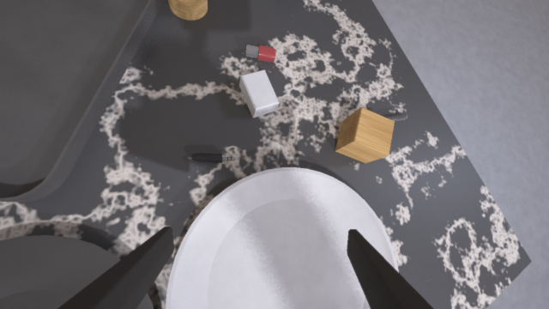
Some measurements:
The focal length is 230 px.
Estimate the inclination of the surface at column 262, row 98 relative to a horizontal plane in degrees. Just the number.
0
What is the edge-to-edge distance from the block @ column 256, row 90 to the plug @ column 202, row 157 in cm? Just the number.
5
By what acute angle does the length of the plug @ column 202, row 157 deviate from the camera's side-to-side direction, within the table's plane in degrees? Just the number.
0
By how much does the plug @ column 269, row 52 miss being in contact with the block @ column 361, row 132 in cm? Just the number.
11
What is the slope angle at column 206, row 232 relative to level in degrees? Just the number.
22
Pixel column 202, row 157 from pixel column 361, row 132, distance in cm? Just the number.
17
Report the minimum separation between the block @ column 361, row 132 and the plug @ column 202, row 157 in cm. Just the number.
12
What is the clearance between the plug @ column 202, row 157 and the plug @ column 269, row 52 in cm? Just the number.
13
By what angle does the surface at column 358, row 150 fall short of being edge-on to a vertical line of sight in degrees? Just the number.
0
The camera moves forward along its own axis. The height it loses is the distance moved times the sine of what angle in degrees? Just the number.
71
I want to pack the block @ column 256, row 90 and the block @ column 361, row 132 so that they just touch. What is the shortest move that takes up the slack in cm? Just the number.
9
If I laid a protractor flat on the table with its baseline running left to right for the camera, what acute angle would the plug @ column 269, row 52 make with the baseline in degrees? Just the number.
2
